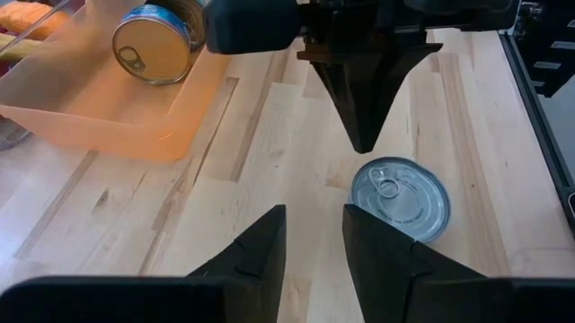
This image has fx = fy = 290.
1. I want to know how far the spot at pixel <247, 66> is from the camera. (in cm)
Around 39.9cm.
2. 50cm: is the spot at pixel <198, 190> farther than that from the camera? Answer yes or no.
No.
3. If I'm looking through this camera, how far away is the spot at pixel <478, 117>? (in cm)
Around 34.7cm.
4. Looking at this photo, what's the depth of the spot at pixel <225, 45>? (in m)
Around 0.130m.
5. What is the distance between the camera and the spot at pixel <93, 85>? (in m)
Around 0.376m.
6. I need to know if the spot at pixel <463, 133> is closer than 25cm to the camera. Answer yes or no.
No.
